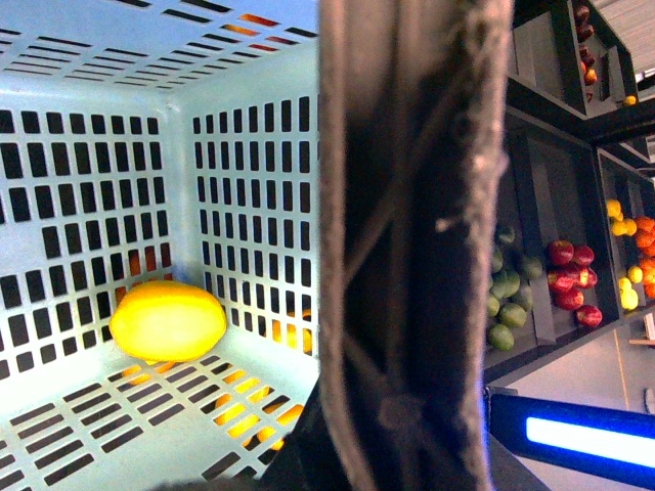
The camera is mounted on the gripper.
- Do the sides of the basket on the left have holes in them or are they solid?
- The sides of the basket have rows of holes in them.
- How far does the camera sit from the lemon at pixel (x=170, y=319) in inches?
- about 11.0 inches
- how far is point (x=31, y=301) from the lemon at pixel (x=170, y=319) in real life
Answer in inches.
- about 3.5 inches
- Is point (x=191, y=350) or point (x=208, y=423) the nearer one?
- point (x=208, y=423)
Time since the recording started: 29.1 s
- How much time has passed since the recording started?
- 29.1 seconds have passed since the recording started.
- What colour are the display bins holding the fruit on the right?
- Black
- camera to point (x=31, y=301) distance pls
Answer in inches.
- about 10.4 inches
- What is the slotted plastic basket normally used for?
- It is normally used for holding or carrying items such as shopping.
